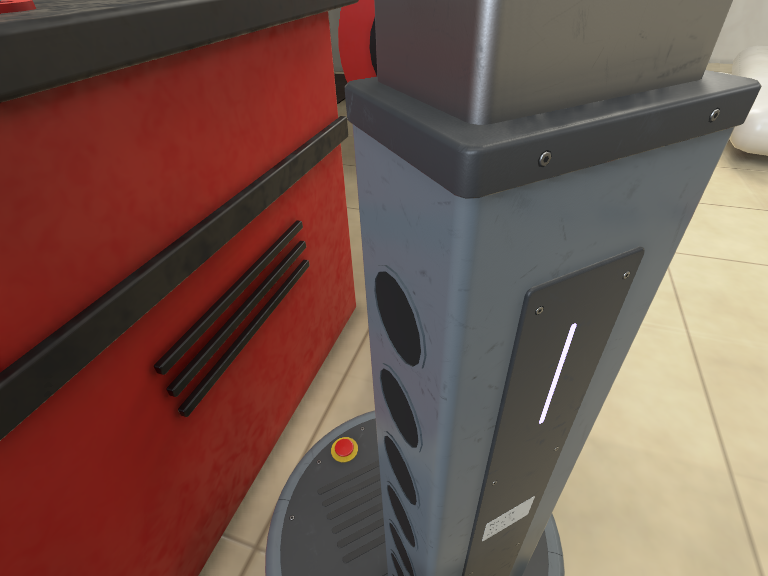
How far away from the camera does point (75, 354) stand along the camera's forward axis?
17.99 inches

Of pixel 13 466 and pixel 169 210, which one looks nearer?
pixel 13 466

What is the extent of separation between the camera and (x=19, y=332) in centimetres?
41.5

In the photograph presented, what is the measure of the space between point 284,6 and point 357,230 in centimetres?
112.8

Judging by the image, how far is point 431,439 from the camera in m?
0.225

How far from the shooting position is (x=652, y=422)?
3.324ft

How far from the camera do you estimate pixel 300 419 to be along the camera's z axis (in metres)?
1.050

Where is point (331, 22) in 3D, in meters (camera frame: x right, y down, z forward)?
(-0.479, -2.422, 3.850)

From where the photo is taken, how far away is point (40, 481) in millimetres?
463

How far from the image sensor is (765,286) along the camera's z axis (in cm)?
139.3

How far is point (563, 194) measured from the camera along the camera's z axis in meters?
0.147

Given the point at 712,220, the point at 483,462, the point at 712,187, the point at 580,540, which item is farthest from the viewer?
the point at 712,187

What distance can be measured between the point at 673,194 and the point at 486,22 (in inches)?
4.65

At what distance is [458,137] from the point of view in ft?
0.410

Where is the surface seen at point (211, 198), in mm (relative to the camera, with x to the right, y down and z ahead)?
(-261, -135, 638)

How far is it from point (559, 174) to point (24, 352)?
51.6cm

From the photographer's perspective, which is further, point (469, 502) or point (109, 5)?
point (109, 5)

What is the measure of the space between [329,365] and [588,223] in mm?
1075

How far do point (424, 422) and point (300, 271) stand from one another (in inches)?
28.68

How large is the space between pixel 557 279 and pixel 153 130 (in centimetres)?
53.1

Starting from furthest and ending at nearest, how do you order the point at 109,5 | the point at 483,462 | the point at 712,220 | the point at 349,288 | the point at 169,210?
the point at 712,220 > the point at 349,288 > the point at 169,210 > the point at 109,5 > the point at 483,462

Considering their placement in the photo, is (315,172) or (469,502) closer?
(469,502)

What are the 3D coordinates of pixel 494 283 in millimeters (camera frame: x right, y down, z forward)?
(41, -2, 158)
